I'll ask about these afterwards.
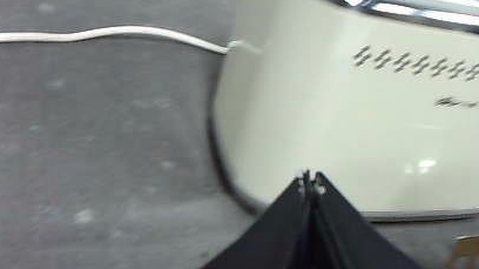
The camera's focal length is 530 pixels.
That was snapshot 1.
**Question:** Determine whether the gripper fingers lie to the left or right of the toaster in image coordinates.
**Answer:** left

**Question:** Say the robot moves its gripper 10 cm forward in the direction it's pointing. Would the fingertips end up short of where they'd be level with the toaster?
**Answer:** yes

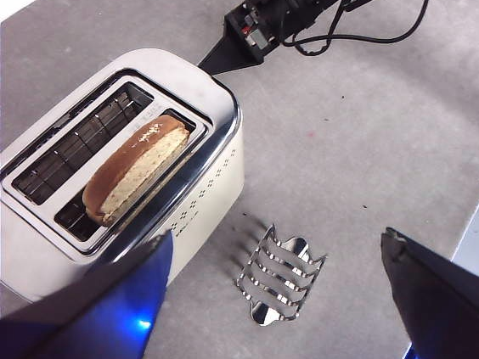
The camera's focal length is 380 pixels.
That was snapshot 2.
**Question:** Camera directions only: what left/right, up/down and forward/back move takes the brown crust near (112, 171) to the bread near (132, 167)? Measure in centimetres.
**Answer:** 1.2 cm right; 0.3 cm up; 0.8 cm forward

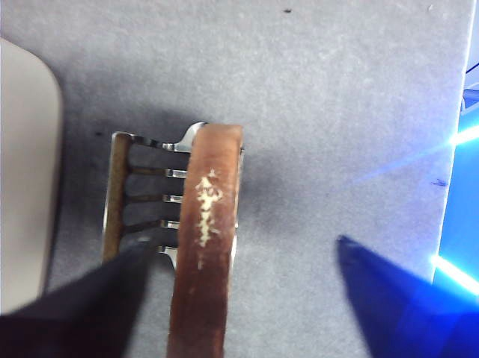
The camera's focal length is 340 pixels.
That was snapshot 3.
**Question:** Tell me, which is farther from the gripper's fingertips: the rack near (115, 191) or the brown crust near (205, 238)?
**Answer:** the rack

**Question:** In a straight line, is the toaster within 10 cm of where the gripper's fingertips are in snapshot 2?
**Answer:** no

